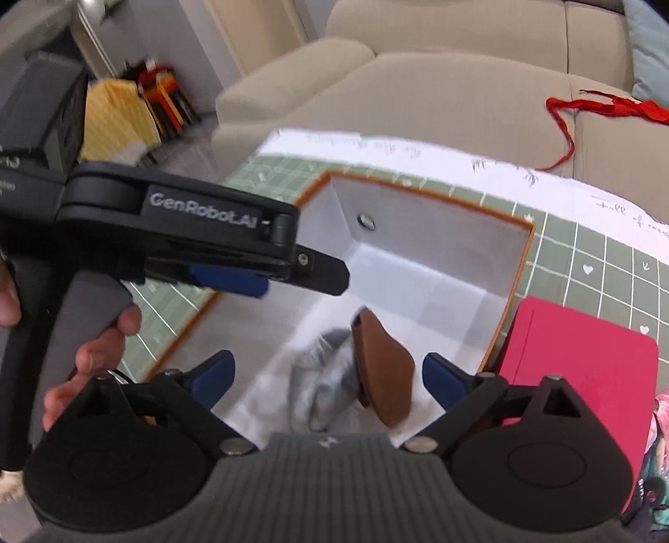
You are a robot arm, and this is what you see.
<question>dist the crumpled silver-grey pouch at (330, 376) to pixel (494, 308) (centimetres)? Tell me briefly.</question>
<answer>Straight line: 17.3cm.</answer>
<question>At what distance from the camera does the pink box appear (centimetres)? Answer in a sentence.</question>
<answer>The depth is 13.2cm.</answer>
